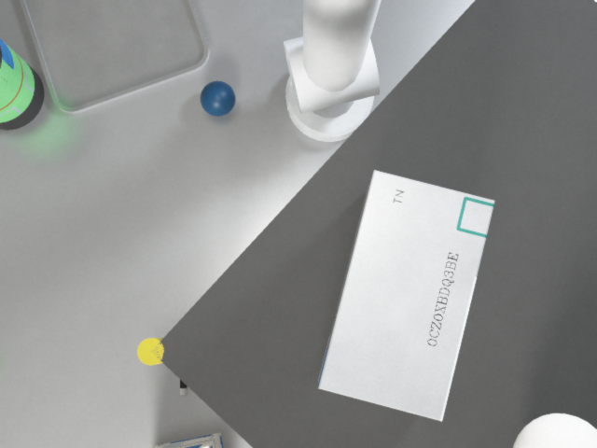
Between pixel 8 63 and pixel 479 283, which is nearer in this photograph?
pixel 479 283

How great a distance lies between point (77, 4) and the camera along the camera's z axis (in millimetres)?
1156

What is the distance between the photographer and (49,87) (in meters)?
1.136

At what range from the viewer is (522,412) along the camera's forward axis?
22.55 inches

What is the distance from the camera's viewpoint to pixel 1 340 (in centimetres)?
111.2

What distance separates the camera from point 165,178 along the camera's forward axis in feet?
3.712

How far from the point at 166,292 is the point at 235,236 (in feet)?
0.351

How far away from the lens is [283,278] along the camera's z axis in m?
0.585

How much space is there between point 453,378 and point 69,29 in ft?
2.524

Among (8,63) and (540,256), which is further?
(8,63)

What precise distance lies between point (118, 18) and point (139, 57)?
0.189 ft

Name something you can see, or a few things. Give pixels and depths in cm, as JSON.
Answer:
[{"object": "ball", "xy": [217, 98], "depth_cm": 109.8}]

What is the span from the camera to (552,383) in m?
0.574

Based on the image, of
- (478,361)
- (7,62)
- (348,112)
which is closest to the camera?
(478,361)

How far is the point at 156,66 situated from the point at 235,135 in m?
0.131

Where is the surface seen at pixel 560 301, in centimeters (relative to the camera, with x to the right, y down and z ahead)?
(16.4, 4.9, 58.0)

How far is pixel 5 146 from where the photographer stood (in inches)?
44.87

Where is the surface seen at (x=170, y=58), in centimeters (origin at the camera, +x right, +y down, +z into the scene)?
(-15.9, -20.5, 114.5)
